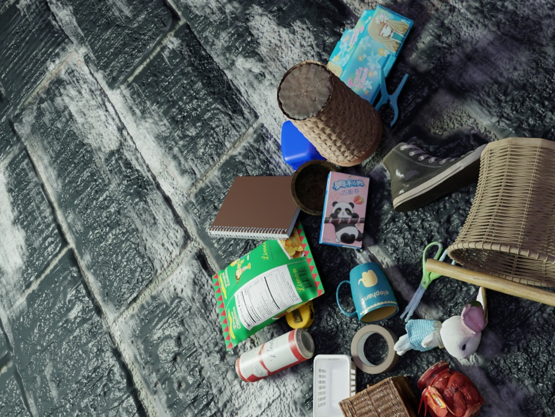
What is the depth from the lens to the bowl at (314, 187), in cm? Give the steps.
Opposite edges: (324, 160), (305, 212)
Actual size across the view ~ 12.2 cm
Apparent size = sqrt((324 - 305)**2 + (212 - 160)**2) = 55 px
Focal length ~ 550 px
Depth = focal length * actual size / apparent size = 550 * 12.2 / 55 = 122.0 cm
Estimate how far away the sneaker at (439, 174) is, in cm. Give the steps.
Opposite edges: (382, 161), (479, 161)
Actual size across the view ~ 19.4 cm
Apparent size = 479 - 382 = 97 px
Depth = focal length * actual size / apparent size = 550 * 19.4 / 97 = 110.0 cm
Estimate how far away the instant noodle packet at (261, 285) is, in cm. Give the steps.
Opposite edges: (300, 222), (227, 348)
Actual size across the view ~ 31.5 cm
Apparent size = sqrt((300 - 227)**2 + (348 - 222)**2) = 146 px
Depth = focal length * actual size / apparent size = 550 * 31.5 / 146 = 118.7 cm
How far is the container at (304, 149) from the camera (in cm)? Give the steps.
Opposite edges: (286, 120), (323, 159)
Actual size across the view ~ 12.3 cm
Apparent size = sqrt((323 - 286)**2 + (159 - 120)**2) = 54 px
Depth = focal length * actual size / apparent size = 550 * 12.3 / 54 = 125.3 cm
